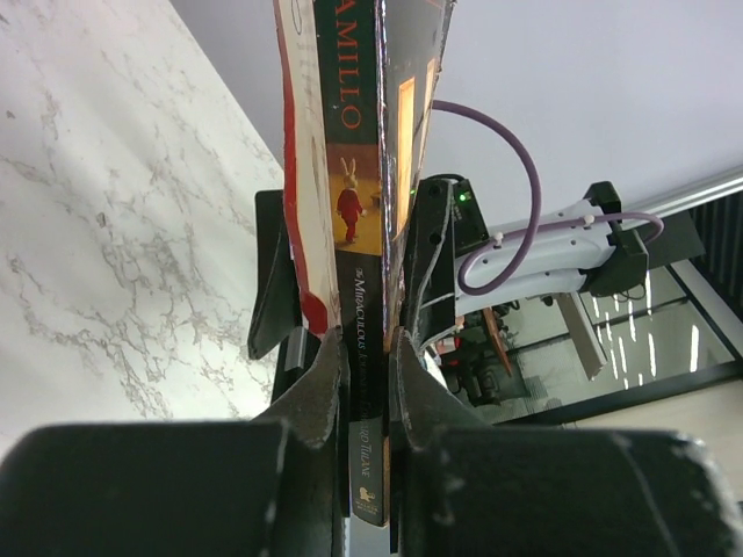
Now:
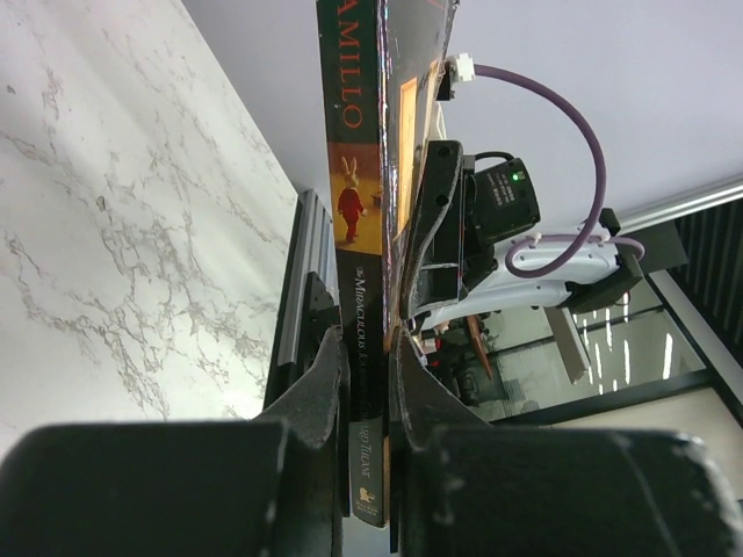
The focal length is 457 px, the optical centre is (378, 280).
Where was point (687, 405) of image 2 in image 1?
[715, 399]
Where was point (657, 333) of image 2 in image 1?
[683, 325]
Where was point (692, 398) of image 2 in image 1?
[720, 391]
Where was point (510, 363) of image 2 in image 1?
[530, 360]
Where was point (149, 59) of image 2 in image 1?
[147, 76]
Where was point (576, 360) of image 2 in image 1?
[592, 356]
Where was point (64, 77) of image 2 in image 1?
[63, 99]
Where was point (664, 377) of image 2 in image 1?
[691, 370]
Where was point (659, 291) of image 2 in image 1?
[682, 282]
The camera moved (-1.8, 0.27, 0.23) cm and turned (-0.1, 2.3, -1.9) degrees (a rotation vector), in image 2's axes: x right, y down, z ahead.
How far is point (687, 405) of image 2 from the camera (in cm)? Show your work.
Same point in image 1: (715, 399)
Lens distortion: small
With the camera's turn undone = (715, 399) rotated by (0.1, -2.3, 1.9) degrees = (683, 405)
Shift in x = 683 - 687 = -4 px, too small to triangulate
Depth: about 382.3 cm
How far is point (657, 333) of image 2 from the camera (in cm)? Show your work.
Same point in image 1: (683, 325)
Lens distortion: small
With the camera's turn undone = (683, 325) rotated by (0.1, -2.3, 1.9) degrees = (656, 333)
Shift in x = 656 - 657 = -1 px, too small to triangulate
Depth: about 422.1 cm
